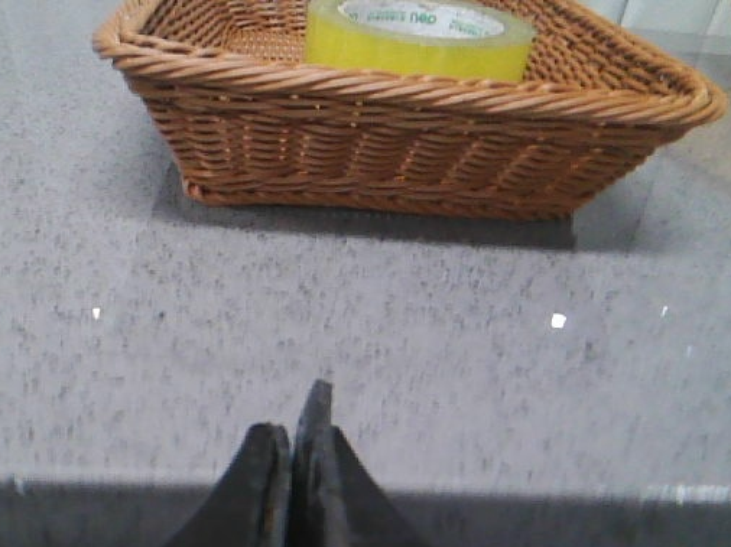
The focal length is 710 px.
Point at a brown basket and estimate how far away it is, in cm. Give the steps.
Pixel: (416, 130)
Opposite edges: (148, 109), (724, 109)
Apparent span = 724 - 148 = 576 px
True span ≈ 21.3 cm
Depth = focal length * true span / apparent span = 710 * 21.3 / 576 = 26.3 cm
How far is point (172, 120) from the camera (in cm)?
26.9
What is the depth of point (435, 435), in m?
0.197
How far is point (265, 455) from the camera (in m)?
0.107
